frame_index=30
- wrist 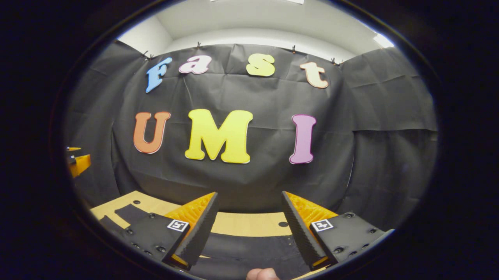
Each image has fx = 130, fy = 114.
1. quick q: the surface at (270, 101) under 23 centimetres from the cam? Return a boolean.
False
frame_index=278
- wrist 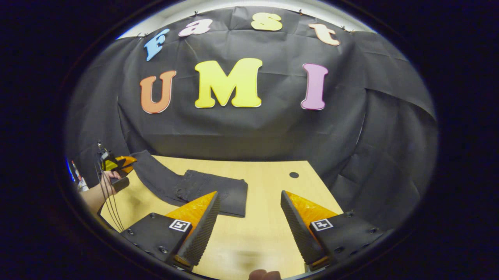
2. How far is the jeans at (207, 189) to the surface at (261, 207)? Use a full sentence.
The jeans at (207, 189) and the surface at (261, 207) sit about 24.4 centimetres from each other.
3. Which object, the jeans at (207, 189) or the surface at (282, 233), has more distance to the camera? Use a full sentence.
Of the jeans at (207, 189) and the surface at (282, 233), the more distant from the viewpoint is the jeans at (207, 189).
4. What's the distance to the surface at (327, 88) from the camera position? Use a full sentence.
As far as I can tell, the surface at (327, 88) is 56.7 centimetres from the camera.
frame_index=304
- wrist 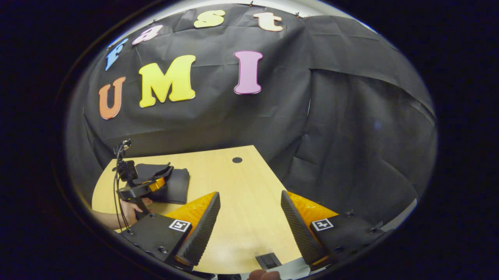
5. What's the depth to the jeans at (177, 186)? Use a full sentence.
The jeans at (177, 186) appear at a camera distance of 44.1 centimetres.
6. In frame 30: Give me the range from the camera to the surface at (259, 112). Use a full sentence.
The camera is separated from the surface at (259, 112) by 49.3 centimetres.
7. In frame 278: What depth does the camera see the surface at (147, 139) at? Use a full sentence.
The z-distance from the camera to the surface at (147, 139) is 69.7 centimetres.
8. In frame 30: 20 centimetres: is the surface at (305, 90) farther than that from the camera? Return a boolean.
True
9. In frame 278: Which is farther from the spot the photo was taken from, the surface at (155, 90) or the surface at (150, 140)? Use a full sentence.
Out of the surface at (155, 90) and the surface at (150, 140), the one further from the camera is the surface at (150, 140).
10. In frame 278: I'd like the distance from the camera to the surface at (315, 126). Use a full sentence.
The range from the camera to the surface at (315, 126) is 68.3 centimetres.
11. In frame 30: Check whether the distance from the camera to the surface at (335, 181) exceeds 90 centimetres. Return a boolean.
False
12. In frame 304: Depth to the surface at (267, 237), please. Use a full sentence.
The surface at (267, 237) appears at a camera distance of 27.8 centimetres.
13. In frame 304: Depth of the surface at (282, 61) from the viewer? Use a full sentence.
The distance from the camera to the surface at (282, 61) is 61.2 centimetres.
